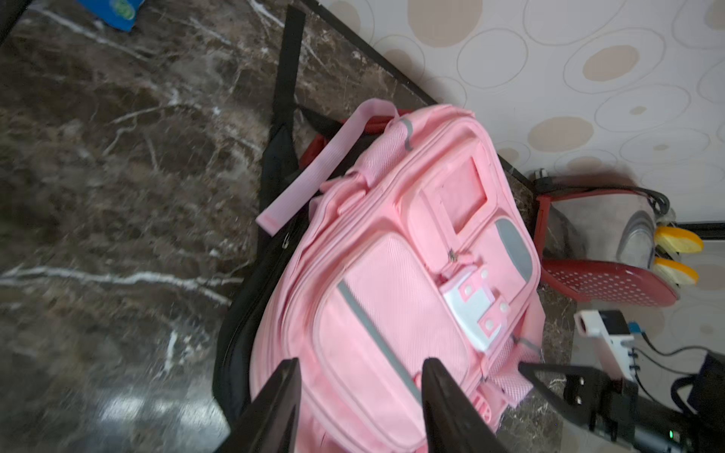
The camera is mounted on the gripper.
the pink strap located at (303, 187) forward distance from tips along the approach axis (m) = 0.213
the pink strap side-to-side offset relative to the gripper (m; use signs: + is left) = +0.065
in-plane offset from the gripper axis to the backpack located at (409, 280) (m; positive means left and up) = (-0.055, -0.092)
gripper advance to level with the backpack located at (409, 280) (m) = 0.165
